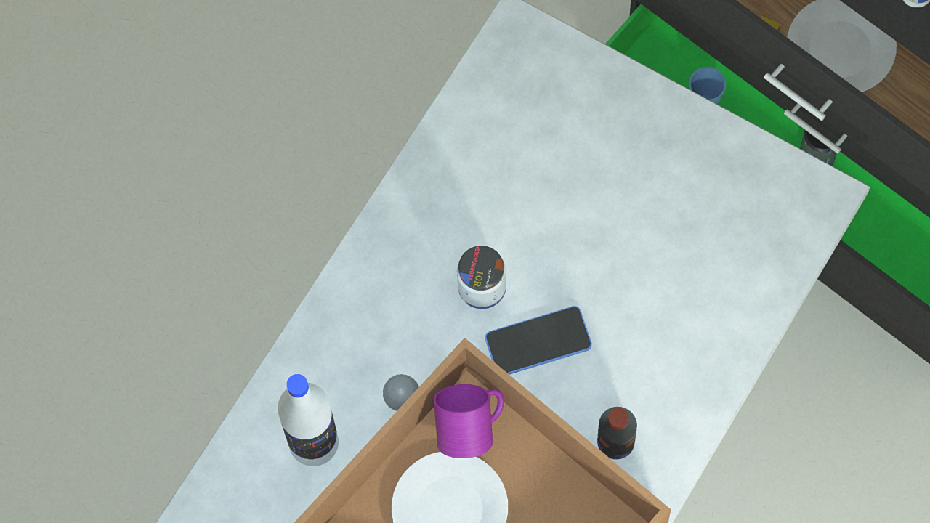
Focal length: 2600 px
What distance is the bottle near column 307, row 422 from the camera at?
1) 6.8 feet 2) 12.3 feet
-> 2) 12.3 feet
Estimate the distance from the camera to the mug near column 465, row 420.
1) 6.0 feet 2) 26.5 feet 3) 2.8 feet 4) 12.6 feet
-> 4) 12.6 feet
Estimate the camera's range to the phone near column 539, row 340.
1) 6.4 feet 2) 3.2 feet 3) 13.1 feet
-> 3) 13.1 feet
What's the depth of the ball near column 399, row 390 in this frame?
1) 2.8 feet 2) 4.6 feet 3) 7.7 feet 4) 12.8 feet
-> 4) 12.8 feet
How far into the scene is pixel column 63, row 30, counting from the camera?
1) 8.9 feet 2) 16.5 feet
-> 2) 16.5 feet
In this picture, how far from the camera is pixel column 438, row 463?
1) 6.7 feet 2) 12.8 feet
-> 2) 12.8 feet
